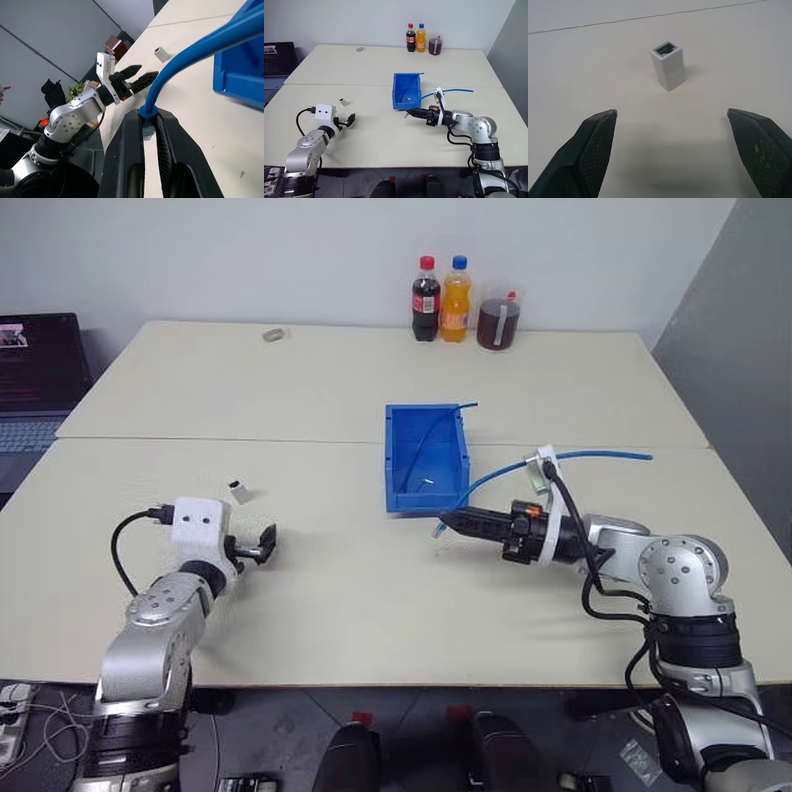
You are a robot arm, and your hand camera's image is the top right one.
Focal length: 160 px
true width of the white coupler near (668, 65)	23 millimetres
